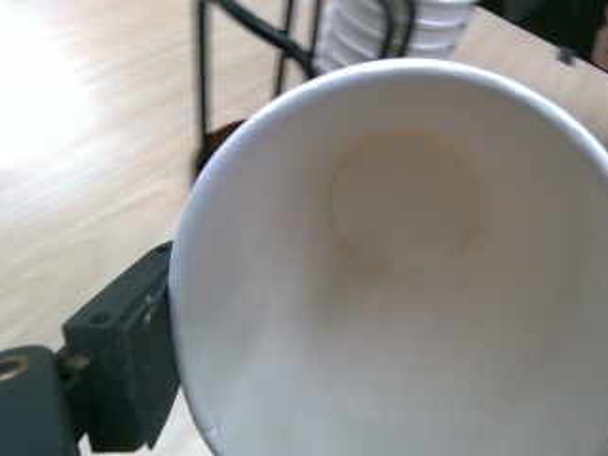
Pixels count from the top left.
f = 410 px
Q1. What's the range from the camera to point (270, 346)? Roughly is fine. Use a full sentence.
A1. In camera coordinates, point (270, 346) has a depth of 9cm.

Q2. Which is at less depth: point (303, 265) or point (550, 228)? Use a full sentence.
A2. In this photo, of point (303, 265) and point (550, 228), the one closer to the camera is point (550, 228).

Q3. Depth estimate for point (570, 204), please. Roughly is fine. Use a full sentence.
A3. In this image, the depth of point (570, 204) is roughly 7cm.

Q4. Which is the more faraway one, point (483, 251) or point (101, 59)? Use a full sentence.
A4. Of point (483, 251) and point (101, 59), the one sitting further away is point (101, 59).

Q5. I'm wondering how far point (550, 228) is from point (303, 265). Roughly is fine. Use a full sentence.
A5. Point (550, 228) lies at a distance from point (303, 265) of about 6cm.

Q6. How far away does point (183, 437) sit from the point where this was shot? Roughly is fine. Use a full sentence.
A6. The camera depth at point (183, 437) is 19cm.

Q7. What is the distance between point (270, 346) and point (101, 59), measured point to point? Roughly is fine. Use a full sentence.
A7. From point (270, 346) to point (101, 59) it is 32cm.

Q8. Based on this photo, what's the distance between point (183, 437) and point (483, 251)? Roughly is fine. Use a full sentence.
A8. As the crow flies, point (183, 437) to point (483, 251) is 16cm.

